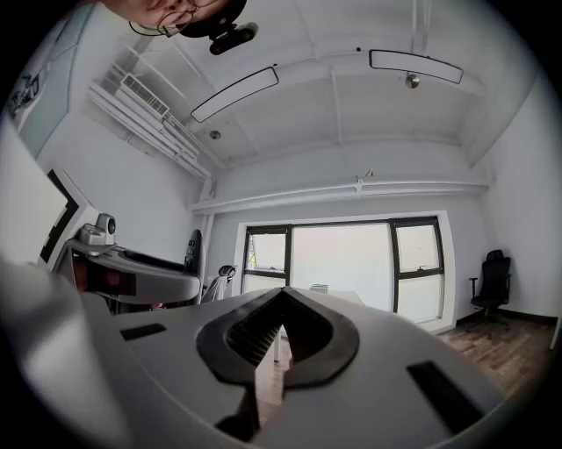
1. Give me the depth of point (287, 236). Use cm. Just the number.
228.7
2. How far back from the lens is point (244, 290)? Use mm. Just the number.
2302
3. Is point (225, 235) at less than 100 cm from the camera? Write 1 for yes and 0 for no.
0
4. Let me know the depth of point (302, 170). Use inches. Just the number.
82.9
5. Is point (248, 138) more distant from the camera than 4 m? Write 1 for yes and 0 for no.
0
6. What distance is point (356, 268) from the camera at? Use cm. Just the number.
179.9
